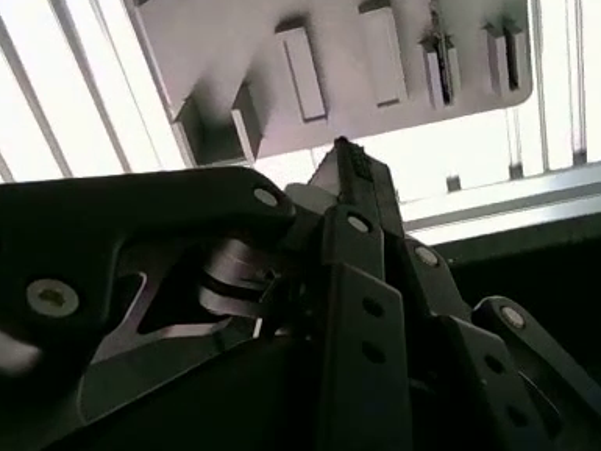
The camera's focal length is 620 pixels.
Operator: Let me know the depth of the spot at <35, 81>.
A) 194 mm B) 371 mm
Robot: B
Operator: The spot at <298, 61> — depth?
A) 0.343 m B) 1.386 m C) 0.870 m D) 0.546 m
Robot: A
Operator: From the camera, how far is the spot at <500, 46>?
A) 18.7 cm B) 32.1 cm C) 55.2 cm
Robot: B
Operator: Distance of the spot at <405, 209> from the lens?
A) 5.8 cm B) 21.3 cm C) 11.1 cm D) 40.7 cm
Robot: D
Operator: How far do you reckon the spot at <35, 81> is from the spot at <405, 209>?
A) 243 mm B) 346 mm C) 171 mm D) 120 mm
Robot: A
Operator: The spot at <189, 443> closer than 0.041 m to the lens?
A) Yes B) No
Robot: B
